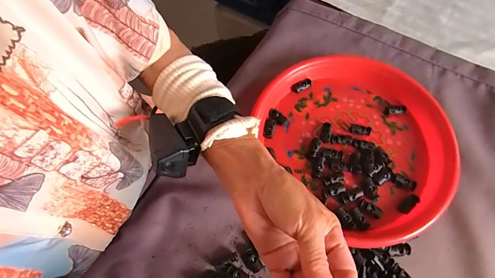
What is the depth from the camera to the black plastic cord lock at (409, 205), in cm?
35.0
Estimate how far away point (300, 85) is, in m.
0.416
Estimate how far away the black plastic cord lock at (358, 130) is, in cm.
38.8
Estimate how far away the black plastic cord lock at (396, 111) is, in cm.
39.6
